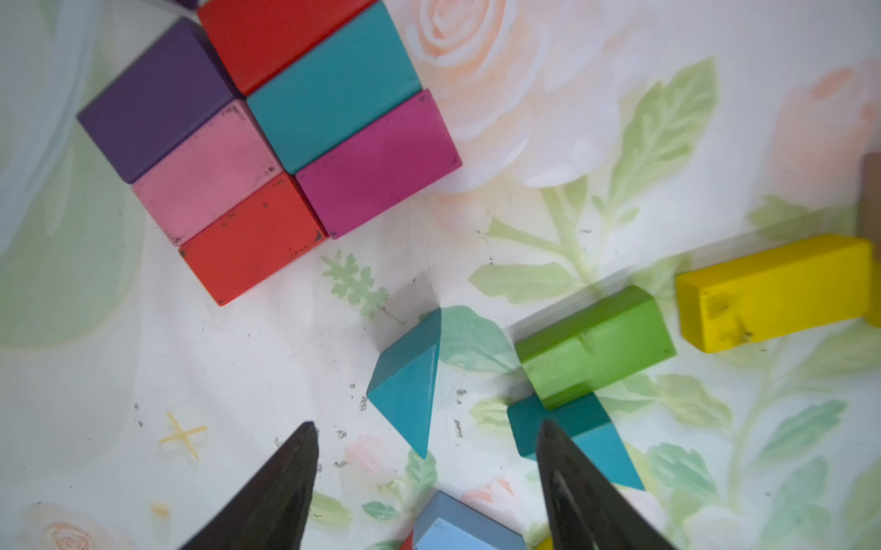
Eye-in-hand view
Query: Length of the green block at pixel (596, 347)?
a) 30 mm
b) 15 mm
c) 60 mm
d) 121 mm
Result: c)
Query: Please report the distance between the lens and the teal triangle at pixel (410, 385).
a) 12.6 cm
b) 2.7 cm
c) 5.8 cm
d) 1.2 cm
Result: a)
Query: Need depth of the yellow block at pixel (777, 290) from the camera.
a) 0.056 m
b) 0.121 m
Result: b)
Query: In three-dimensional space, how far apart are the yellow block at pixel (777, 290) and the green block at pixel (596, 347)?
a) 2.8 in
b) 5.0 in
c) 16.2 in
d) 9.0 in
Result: a)
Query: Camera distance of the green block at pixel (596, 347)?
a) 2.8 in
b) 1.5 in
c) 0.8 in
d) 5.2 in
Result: d)
